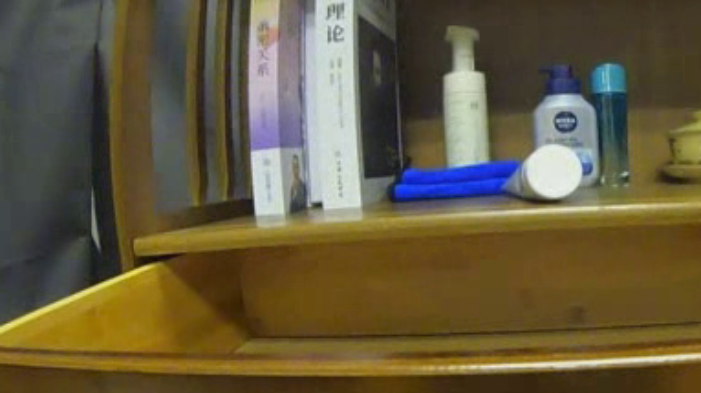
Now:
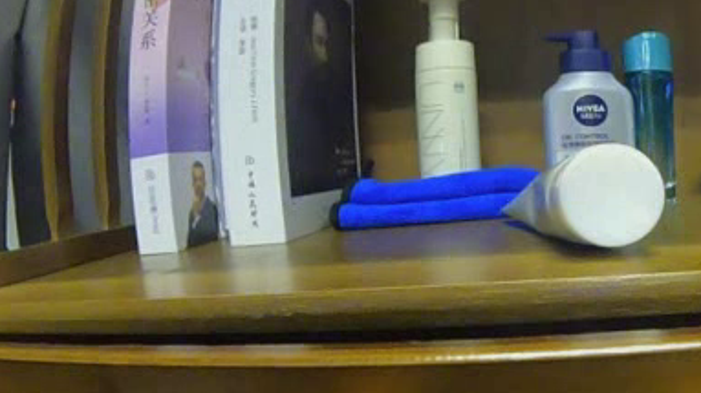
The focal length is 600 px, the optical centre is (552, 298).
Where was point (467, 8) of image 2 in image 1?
[480, 46]
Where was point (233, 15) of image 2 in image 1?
[323, 56]
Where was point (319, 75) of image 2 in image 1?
[377, 96]
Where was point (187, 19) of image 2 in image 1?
[287, 54]
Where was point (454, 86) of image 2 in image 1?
[471, 105]
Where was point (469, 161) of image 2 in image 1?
[481, 157]
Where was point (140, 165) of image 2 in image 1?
[258, 155]
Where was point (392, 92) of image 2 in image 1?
[426, 107]
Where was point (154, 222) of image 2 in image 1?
[268, 194]
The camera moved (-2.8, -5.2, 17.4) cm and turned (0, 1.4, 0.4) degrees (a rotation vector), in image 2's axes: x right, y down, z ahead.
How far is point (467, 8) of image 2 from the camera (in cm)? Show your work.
In image 1: (480, 46)
Lens distortion: too large to triangulate
Estimated depth ≈ 46.2 cm
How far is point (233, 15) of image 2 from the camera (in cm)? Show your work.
In image 1: (323, 56)
Lens distortion: too large to triangulate
Estimated depth ≈ 26.1 cm
